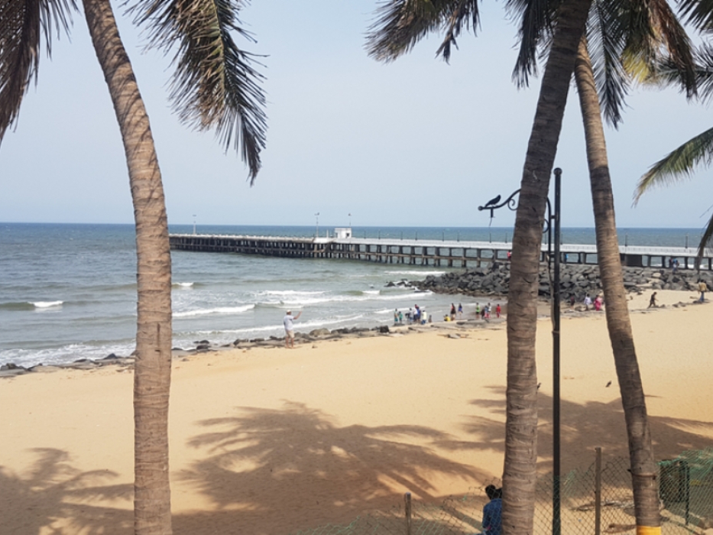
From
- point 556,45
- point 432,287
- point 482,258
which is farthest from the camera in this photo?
point 482,258

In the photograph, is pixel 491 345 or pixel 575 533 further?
pixel 491 345

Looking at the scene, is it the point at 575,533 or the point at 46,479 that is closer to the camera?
the point at 575,533

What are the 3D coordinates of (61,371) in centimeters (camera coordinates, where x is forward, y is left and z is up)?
(1865, 825, -292)

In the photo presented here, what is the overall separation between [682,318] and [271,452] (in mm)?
20131

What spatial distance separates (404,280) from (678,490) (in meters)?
41.3

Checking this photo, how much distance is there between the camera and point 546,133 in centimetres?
430

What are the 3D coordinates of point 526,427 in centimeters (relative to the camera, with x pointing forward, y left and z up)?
(419, -107, -101)

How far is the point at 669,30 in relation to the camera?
571 cm

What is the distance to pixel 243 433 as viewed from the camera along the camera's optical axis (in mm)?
11556

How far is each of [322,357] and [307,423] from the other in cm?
702

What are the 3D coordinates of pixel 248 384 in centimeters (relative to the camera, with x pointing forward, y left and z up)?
(1560, 252, -275)

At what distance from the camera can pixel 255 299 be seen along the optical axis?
128ft

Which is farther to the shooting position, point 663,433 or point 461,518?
point 663,433

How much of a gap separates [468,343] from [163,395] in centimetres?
1768

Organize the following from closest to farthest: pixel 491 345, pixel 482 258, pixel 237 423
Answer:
pixel 237 423 → pixel 491 345 → pixel 482 258

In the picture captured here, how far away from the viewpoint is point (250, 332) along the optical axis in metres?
27.6

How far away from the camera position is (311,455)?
10094 mm

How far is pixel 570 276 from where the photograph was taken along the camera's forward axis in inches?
1667

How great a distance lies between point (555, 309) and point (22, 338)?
2515 centimetres

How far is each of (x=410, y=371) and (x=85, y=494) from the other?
9154 millimetres

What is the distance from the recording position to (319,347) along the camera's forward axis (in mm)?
20985

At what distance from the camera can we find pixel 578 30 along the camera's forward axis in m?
4.48
